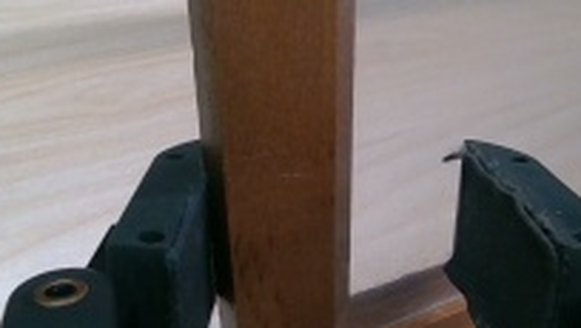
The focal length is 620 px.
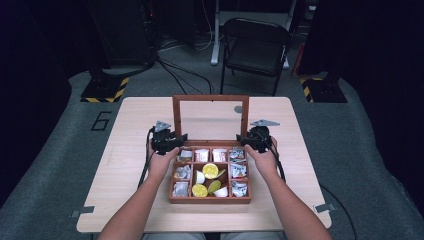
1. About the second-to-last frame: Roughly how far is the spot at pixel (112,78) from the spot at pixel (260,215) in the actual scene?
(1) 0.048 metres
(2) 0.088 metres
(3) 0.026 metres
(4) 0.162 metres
4
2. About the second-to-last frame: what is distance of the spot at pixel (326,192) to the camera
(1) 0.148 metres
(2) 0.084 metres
2
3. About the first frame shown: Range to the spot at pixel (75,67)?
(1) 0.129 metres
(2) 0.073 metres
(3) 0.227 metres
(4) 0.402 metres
3
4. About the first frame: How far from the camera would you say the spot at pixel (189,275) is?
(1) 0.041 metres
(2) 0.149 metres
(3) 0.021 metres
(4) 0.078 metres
4
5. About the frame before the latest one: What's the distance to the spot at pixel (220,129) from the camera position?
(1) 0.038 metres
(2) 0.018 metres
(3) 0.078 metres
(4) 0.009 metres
3
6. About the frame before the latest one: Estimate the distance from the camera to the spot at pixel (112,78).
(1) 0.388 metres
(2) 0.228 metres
2
